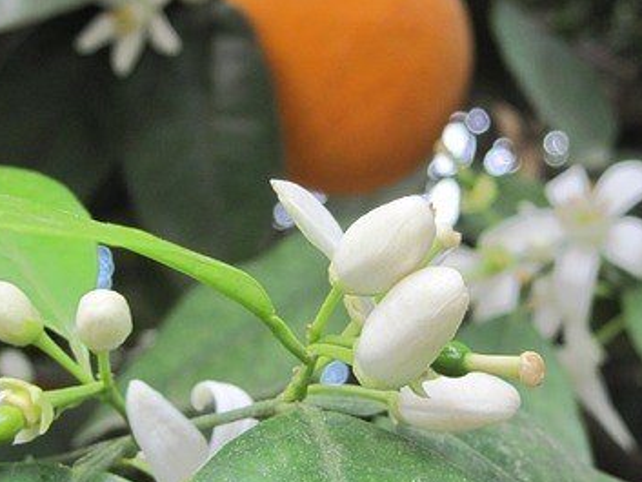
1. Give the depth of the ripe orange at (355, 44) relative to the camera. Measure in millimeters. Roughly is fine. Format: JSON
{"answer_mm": 426}
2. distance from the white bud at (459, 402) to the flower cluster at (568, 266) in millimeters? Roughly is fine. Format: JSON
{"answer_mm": 139}
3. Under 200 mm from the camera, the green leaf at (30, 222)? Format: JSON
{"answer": false}
